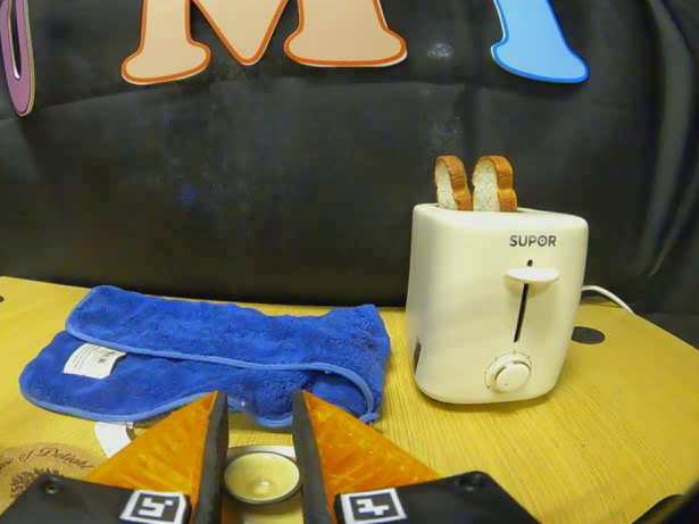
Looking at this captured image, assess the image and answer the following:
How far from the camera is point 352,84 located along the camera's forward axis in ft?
1.322

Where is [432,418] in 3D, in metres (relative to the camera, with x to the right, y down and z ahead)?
(0.073, 0.142, 0.264)

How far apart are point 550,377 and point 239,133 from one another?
458 millimetres

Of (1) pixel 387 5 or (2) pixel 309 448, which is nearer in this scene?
(2) pixel 309 448

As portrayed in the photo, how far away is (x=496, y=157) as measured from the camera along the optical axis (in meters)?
0.324

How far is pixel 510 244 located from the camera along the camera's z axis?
0.233 m

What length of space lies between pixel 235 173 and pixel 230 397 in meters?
0.329

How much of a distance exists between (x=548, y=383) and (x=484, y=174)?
236 mm

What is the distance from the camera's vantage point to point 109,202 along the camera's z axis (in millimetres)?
443

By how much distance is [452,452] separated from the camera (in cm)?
22.0

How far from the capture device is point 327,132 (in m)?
0.423

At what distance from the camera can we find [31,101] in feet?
1.112

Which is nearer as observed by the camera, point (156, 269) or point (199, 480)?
point (199, 480)

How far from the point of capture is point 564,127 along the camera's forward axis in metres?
0.411

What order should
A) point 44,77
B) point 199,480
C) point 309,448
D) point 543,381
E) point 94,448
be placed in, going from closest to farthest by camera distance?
point 199,480 < point 309,448 < point 94,448 < point 543,381 < point 44,77

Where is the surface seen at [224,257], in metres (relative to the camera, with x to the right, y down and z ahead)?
(-0.175, -0.006, 0.486)

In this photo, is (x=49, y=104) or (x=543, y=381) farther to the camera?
(x=49, y=104)

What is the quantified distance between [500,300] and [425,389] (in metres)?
0.105

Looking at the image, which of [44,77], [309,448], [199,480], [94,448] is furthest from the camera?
[44,77]

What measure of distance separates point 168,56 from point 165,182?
7.99 inches

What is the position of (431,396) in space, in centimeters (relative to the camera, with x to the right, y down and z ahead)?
(7.4, 12.6, 28.2)

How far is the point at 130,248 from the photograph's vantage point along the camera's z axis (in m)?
0.473

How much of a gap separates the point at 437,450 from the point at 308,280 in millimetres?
328
